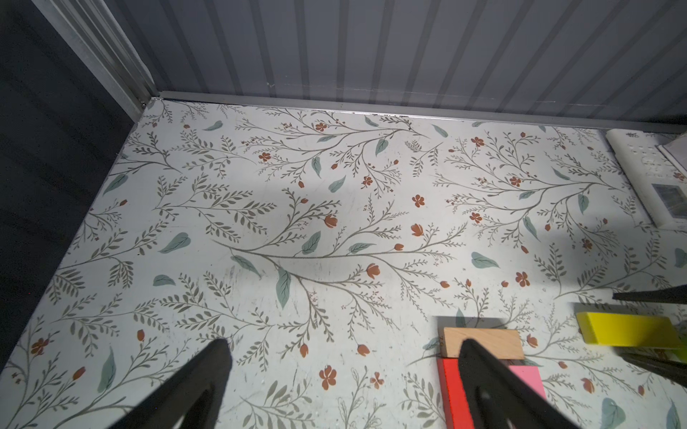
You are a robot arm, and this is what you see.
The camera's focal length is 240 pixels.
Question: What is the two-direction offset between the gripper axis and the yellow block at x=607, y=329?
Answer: right: 268 millimeters, down: 121 millimeters

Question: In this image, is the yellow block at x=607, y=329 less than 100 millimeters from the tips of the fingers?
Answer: no

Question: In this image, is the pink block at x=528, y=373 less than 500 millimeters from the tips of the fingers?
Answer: yes

